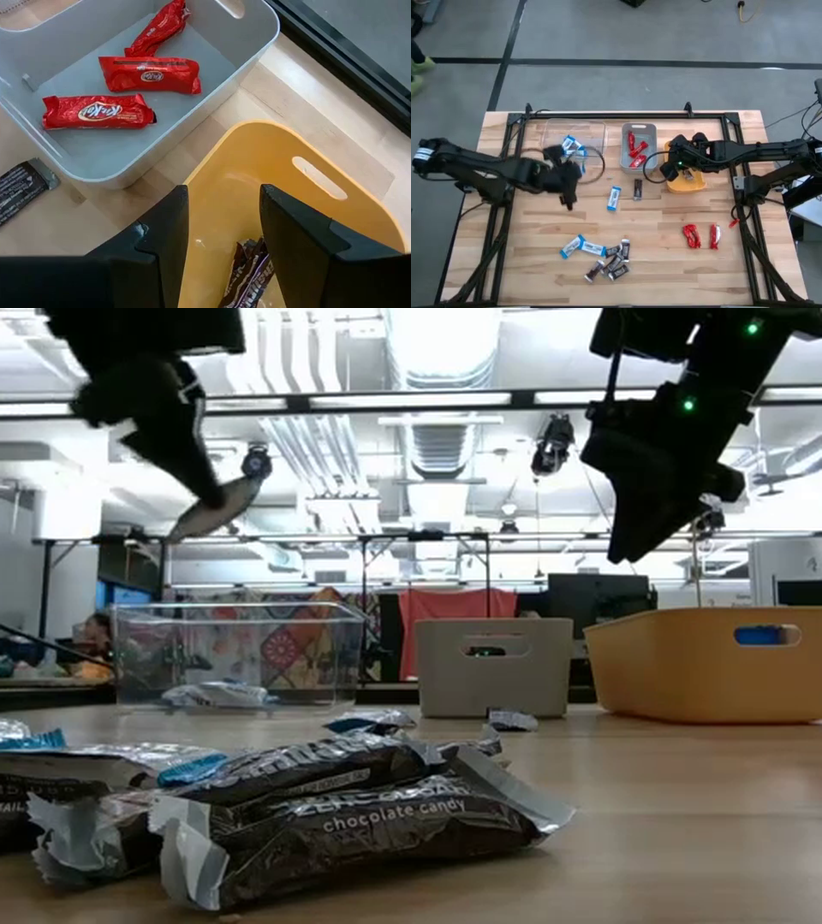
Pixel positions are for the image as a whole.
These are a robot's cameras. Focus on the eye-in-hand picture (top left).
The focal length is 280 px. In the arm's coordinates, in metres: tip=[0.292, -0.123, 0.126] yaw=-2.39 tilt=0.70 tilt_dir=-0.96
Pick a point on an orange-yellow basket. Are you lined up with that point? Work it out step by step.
Orange-yellow basket: pixel (360, 213)
Going straight down, the gripper lands at: (199, 226)
Gap right in the image ≈ 0.108 m
Gap up in the image ≈ 0.004 m
Image right, in the arm's axes = (cos(yaw), sin(yaw)) = (cos(-2.39), sin(-2.39)) = (-0.731, -0.683)
Image up, in the arm's axes = (-sin(yaw), cos(yaw)) = (0.683, -0.731)
Move = gap right × image right + gap up × image up = 0.108 × (-0.731, -0.683) + 0.004 × (0.683, -0.731) = (-0.076, -0.077) m
Goal = tip + move = (0.292, -0.123) + (-0.076, -0.077) = (0.216, -0.200) m
Length of the move = √((-0.076)² + (-0.077)²) = 0.108 m
Lined up (within 0.02 m)? 0.108 ≥ 0.02, so no
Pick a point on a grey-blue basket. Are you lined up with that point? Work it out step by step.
Grey-blue basket: pixel (9, 51)
Going straight down, the gripper lands at: (199, 226)
Gap right in the image ≈ -0.145 m
Gap up in the image ≈ 0.118 m
Image right, in the arm's axes = (cos(yaw), sin(yaw)) = (cos(-2.39), sin(-2.39)) = (-0.731, -0.683)
Image up, in the arm's axes = (-sin(yaw), cos(yaw)) = (0.683, -0.731)
Move = gap right × image right + gap up × image up = -0.145 × (-0.731, -0.683) + 0.118 × (0.683, -0.731) = (0.187, 0.013) m
Goal = tip + move = (0.292, -0.123) + (0.187, 0.013) = (0.479, -0.110) m
Length of the move = √(0.187² + 0.013²) = 0.187 m
Lined up (within 0.02 m)? 0.187 ≥ 0.02, so no
